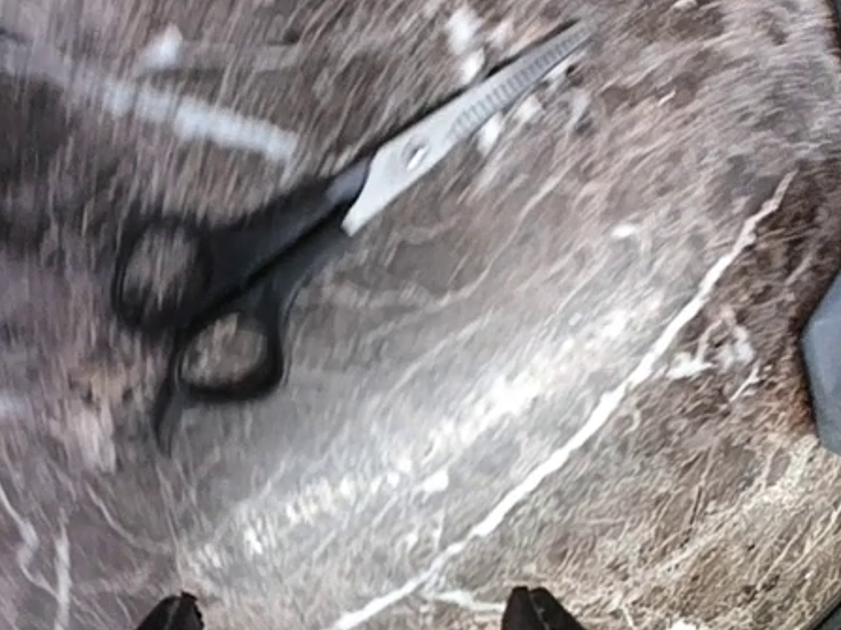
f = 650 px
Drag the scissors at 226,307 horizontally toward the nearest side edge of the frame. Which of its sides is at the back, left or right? right
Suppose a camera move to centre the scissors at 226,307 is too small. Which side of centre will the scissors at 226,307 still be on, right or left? left
